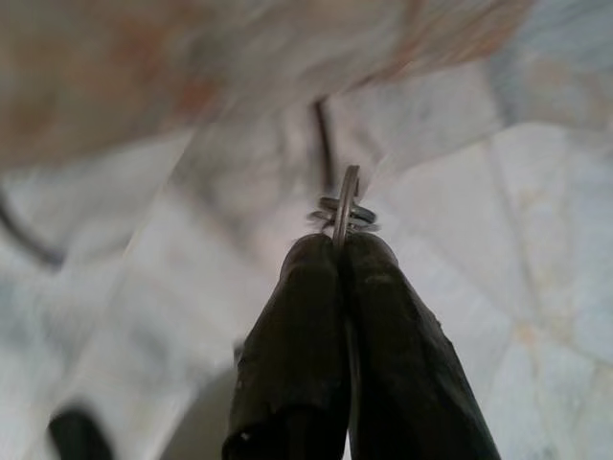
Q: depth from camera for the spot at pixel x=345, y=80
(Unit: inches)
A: approximately 17 inches
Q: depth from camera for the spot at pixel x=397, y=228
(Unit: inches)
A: approximately 27 inches
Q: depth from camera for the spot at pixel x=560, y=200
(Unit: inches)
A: approximately 31 inches
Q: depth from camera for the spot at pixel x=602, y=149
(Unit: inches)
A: approximately 33 inches
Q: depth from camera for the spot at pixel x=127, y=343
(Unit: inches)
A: approximately 25 inches
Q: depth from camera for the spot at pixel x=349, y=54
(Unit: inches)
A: approximately 16 inches
